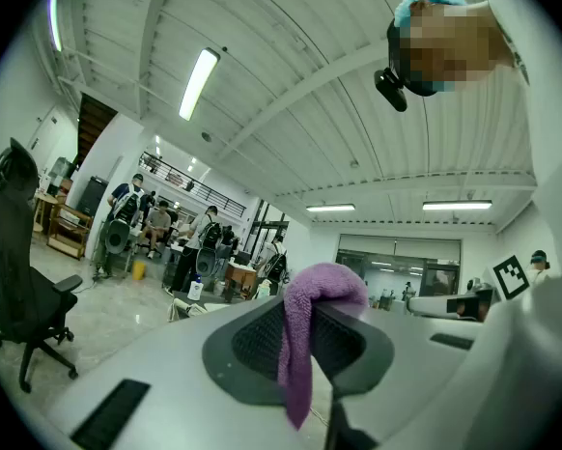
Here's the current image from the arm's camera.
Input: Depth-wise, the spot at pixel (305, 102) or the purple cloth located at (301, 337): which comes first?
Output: It's the purple cloth located at (301, 337).
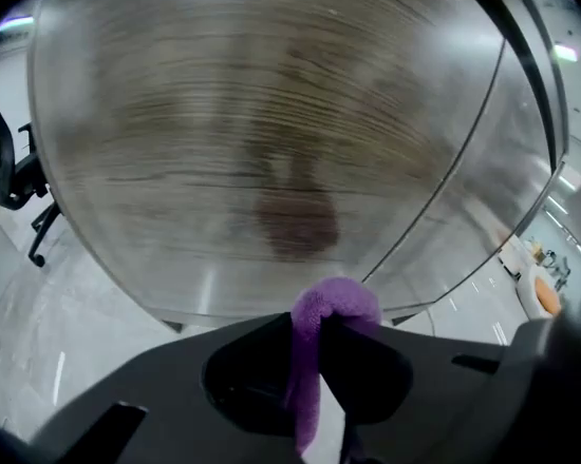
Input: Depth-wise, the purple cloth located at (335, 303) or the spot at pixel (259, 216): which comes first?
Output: It's the purple cloth located at (335, 303).
